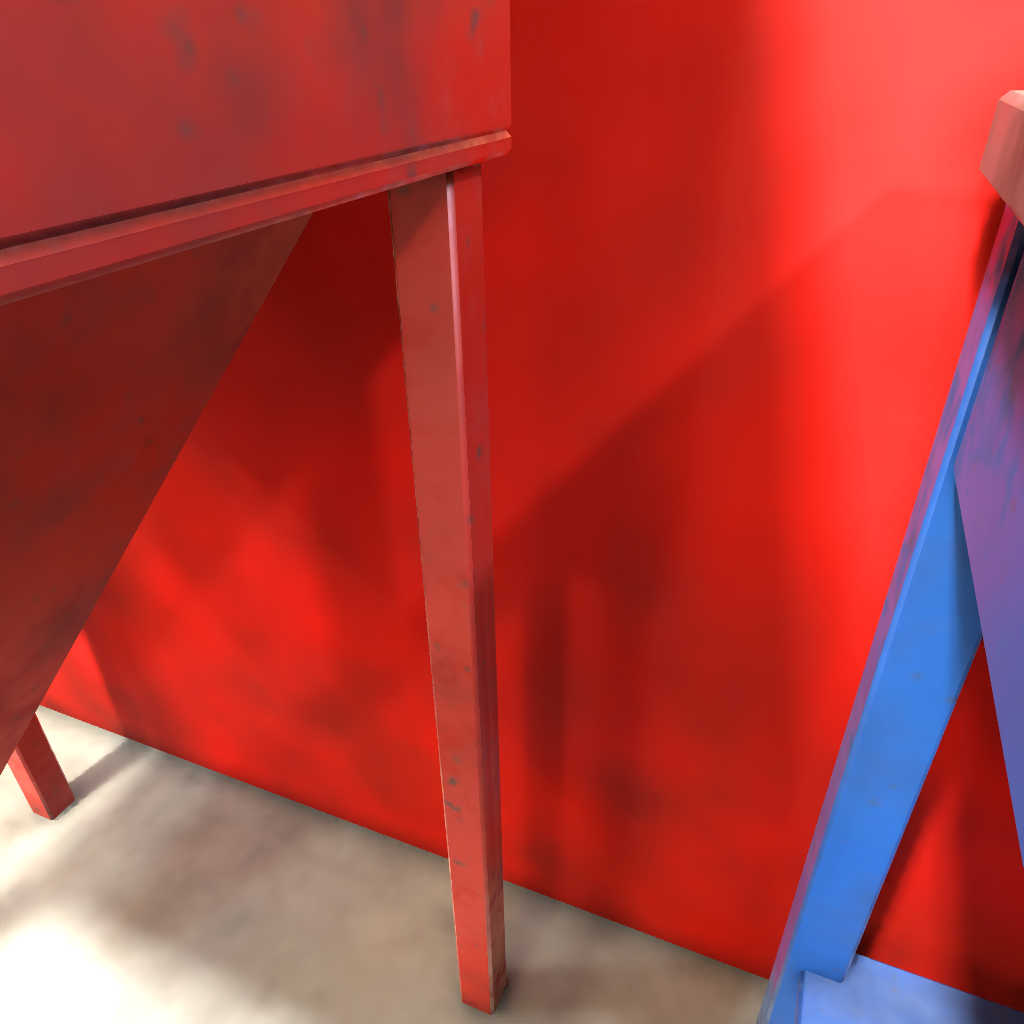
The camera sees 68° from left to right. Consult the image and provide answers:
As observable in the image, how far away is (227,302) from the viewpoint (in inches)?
16.60

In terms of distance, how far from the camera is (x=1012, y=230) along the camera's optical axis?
0.36 m

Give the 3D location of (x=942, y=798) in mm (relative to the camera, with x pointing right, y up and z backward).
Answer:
(364, -242, -643)

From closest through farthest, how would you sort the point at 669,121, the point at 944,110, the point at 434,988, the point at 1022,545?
1. the point at 1022,545
2. the point at 944,110
3. the point at 669,121
4. the point at 434,988

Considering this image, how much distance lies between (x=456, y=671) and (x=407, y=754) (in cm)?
38.4

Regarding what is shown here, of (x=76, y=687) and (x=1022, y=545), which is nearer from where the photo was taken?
(x=1022, y=545)

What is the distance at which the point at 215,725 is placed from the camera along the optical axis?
1047mm

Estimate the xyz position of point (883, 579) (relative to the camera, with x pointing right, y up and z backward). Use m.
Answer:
(0.277, -0.050, -0.567)

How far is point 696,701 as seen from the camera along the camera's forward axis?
69.5 centimetres

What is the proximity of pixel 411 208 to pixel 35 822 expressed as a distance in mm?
1059

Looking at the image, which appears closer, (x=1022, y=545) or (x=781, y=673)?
(x=1022, y=545)

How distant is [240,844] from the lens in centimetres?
101.3

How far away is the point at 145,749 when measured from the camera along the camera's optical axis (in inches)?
45.42

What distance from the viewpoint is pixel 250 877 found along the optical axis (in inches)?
38.29

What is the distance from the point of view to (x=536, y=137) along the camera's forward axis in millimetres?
507

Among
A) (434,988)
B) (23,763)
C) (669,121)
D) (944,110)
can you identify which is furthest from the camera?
(23,763)

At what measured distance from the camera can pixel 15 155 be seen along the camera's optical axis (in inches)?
6.90

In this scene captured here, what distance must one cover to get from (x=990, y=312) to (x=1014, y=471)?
0.396ft

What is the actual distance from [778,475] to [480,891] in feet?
1.54

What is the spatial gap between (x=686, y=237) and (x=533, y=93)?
136 mm

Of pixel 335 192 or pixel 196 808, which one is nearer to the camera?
pixel 335 192

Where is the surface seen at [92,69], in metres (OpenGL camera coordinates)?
(-0.104, 0.110, -0.189)

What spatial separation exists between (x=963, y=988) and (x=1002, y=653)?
68.6 cm
